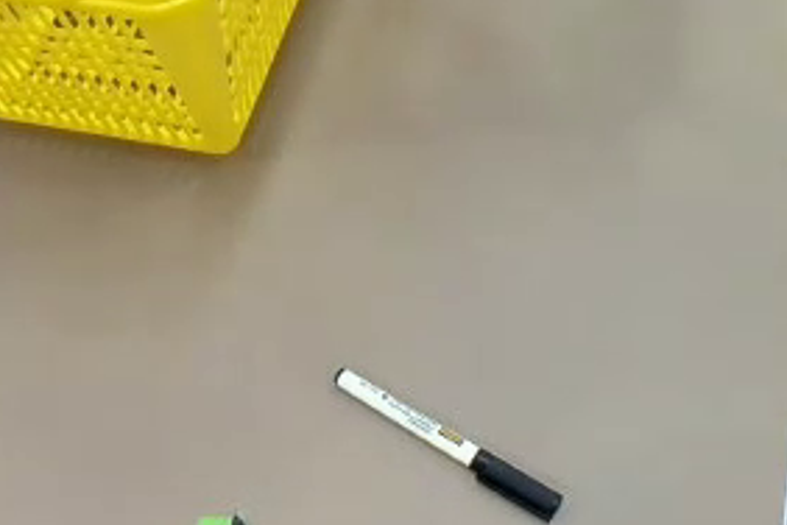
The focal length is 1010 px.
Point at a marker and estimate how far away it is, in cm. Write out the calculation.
Pixel: (520, 487)
Endpoints: (336, 375), (557, 510)
Apparent span = √((557 - 336)² + (510 - 375)²) = 259 px
Real span ≈ 13.8 cm
Depth = focal length × real span / apparent span = 1010 × 13.8 / 259 = 53.8 cm
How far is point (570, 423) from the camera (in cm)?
52.7
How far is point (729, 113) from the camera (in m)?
0.632
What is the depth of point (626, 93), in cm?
63.9
